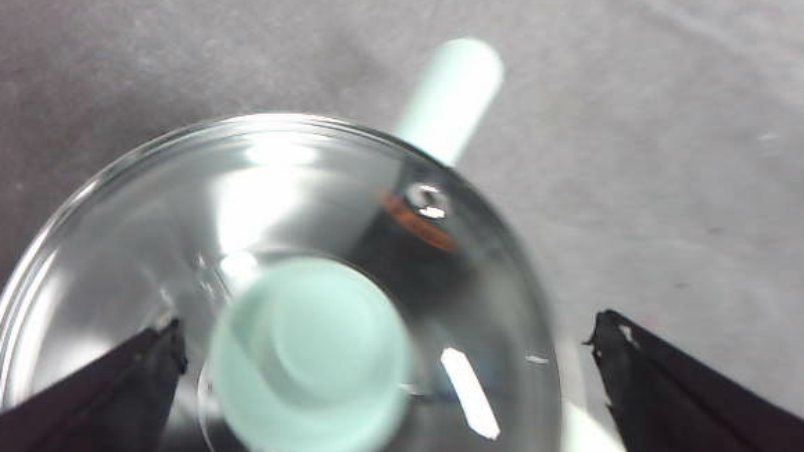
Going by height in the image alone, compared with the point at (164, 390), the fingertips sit higher.
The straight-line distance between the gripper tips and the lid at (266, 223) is 4in.
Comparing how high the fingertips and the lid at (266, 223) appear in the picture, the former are lower.
